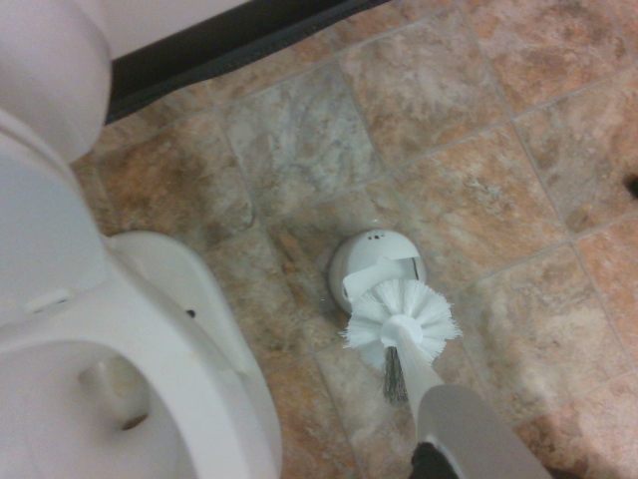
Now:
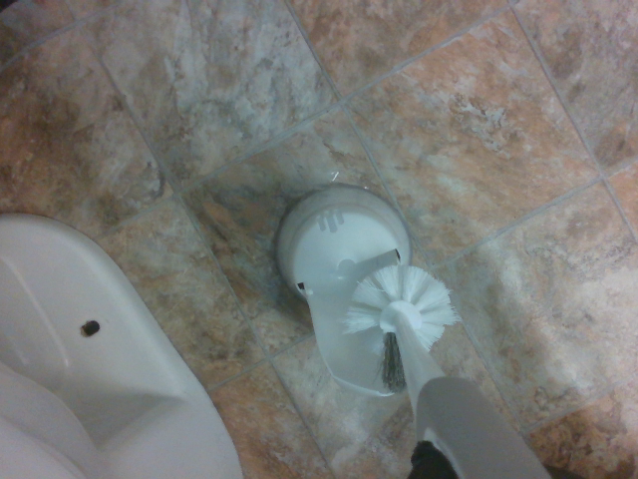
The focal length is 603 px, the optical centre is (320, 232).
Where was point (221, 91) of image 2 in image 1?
[304, 159]
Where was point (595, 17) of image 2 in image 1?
[570, 130]
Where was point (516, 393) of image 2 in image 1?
[501, 398]
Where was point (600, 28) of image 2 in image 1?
[573, 138]
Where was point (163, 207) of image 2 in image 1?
[253, 234]
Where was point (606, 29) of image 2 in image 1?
[577, 139]
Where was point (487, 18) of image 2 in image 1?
[493, 126]
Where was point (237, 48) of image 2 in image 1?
[319, 132]
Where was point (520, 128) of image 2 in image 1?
[512, 201]
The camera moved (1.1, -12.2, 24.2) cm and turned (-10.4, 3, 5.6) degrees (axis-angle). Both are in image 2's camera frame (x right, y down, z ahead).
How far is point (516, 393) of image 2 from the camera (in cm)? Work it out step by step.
Same point in image 1: (501, 398)
Lens distortion: small
With the camera's turn undone = (501, 398) rotated by (10.4, -3, -5.6) degrees = (472, 267)
Shift in y = 267 - 393 = -126 px
Pixels from centre = 267 - 232 = 35 px
Depth = (focal length * move down - pixels from centre * move ahead) / shift = (603 * (-12.2) - 35 * 24.2) / (-126) = (-7356.6 - 847) / (-126) = -8203.6 / (-126) = 65.1 cm
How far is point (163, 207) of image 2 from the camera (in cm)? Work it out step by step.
Same point in image 1: (253, 234)
Lens distortion: small
With the camera's turn undone = (253, 234) rotated by (10.4, -3, -5.6) degrees = (215, 131)
Shift in y = 131 - 207 = -76 px
Pixels from centre = 131 - 232 = -101 px
Depth = (focal length * move down - pixels from centre * move ahead) / shift = (603 * (-12.2) - (-101) * 24.2) / (-76) = (-7356.6 - (-2444.2)) / (-76) = -4912.4 / (-76) = 64.6 cm
